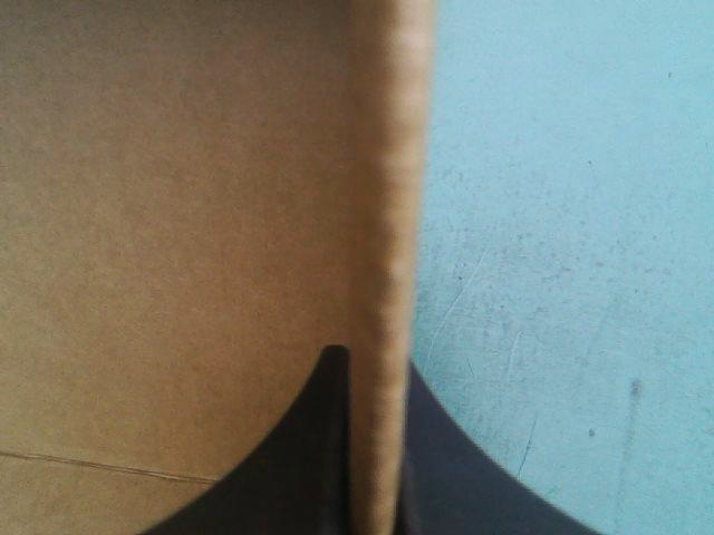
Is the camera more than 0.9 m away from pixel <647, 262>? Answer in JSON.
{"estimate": false}
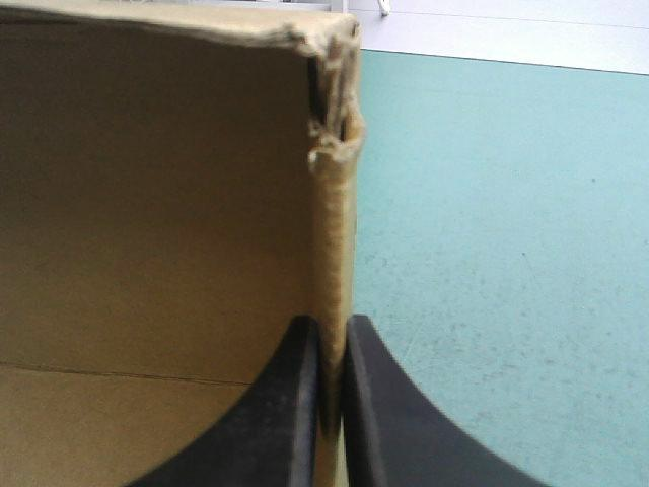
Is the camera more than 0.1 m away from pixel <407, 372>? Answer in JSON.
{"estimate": true}
